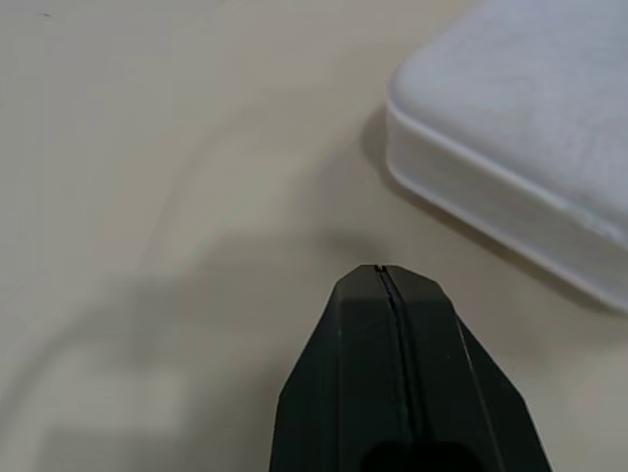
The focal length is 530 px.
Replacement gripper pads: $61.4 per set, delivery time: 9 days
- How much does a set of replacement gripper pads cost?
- A set of replacement gripper pads costs $61.4.
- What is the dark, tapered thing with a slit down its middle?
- a closed robot gripper
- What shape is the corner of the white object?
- The corner of the white object is rounded.
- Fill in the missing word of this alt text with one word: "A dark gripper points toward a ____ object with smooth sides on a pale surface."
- white
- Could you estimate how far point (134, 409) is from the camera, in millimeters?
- 120 mm
